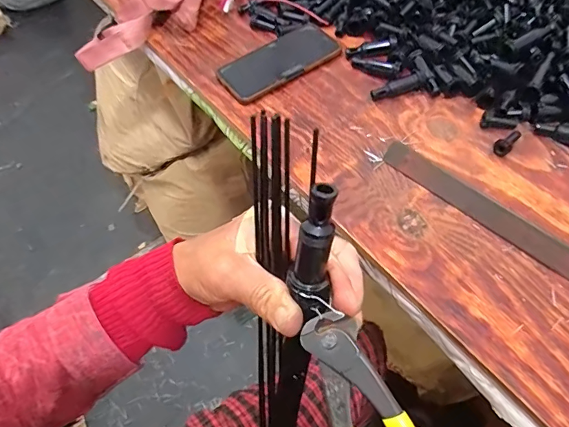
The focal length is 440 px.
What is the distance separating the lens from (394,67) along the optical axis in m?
0.57

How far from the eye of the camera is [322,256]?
0.783 feet

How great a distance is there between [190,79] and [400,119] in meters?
0.30

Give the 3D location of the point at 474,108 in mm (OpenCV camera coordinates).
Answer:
(235, -130, 543)

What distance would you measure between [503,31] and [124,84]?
0.79 metres

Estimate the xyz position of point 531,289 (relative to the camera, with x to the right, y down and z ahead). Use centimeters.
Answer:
(22.7, 7.0, 40.3)

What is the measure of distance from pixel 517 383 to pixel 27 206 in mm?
1648

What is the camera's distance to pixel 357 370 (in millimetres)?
233

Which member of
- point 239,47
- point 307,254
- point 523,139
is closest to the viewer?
point 307,254

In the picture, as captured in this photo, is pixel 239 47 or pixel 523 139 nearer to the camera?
pixel 523 139

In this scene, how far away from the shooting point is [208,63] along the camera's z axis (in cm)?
61.0

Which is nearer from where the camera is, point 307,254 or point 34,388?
point 307,254

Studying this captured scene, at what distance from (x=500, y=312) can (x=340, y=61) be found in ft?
1.25

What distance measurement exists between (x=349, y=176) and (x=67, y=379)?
331 millimetres

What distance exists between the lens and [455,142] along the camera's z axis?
1.676 feet

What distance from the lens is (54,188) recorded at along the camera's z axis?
63.24 inches

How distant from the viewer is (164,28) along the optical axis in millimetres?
676

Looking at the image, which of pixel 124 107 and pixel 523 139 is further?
pixel 124 107

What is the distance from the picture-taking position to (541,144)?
19.69 inches

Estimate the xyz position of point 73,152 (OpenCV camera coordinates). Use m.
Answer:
(-0.813, -0.234, 1.686)

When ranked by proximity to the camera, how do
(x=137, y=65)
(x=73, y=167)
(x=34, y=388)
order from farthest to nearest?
(x=73, y=167) > (x=137, y=65) > (x=34, y=388)

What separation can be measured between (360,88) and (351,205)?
187 mm

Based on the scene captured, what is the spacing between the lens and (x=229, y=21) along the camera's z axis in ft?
2.21
